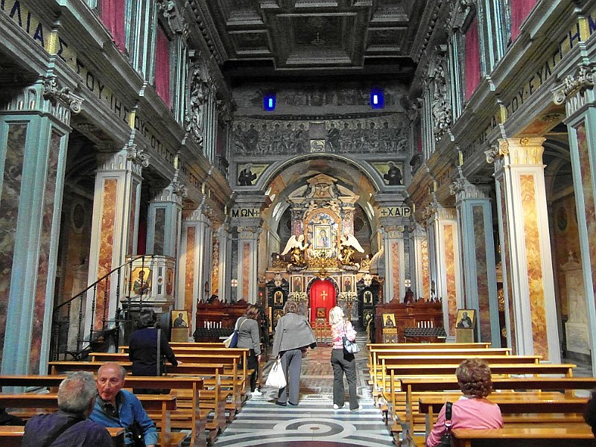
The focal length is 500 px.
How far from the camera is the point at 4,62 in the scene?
636 centimetres

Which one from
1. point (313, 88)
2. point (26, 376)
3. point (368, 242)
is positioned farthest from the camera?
point (368, 242)

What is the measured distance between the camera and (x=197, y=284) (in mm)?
15242

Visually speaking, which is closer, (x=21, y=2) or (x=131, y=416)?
(x=131, y=416)

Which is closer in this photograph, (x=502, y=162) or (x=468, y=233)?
(x=502, y=162)

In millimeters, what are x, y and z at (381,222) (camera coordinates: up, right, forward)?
(46, 3471, 20781)

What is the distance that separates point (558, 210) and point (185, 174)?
10.6 metres

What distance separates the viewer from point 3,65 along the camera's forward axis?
252 inches

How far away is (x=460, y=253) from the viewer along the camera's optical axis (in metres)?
12.7

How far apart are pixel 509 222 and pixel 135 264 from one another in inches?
277

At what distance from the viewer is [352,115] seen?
2103cm

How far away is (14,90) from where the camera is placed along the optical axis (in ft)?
22.2

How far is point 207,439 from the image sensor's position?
5434mm

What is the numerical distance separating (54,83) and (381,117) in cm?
1590

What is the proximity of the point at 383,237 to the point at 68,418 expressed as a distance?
19347mm

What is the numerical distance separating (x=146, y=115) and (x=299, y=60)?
9962mm

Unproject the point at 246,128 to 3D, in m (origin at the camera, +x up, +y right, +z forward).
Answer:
(4.04, -2.17, 21.33)

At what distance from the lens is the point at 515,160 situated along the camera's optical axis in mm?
9375

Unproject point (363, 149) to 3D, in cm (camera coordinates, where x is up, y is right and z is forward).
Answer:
(310, 276, 2098)

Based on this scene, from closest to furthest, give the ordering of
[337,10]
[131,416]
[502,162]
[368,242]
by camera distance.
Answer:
[131,416] < [502,162] < [337,10] < [368,242]

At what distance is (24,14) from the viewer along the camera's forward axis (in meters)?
6.54

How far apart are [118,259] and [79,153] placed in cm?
427
